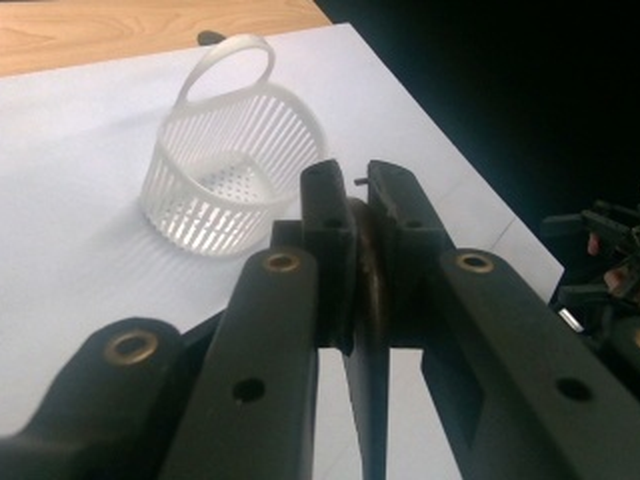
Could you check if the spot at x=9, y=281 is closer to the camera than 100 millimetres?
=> No.
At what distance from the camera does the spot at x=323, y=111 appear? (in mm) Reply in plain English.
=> About 529 millimetres from the camera.
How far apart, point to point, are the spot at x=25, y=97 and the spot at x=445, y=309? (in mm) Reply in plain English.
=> It comes to 387 millimetres.
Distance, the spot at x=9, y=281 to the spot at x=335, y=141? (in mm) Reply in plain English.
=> ~351 millimetres
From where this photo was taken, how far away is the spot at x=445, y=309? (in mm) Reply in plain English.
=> It's 75 millimetres away.
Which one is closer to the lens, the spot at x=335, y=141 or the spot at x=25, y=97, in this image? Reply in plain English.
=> The nearer one is the spot at x=25, y=97.
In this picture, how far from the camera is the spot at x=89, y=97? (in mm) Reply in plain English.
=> It's roughly 370 millimetres from the lens.
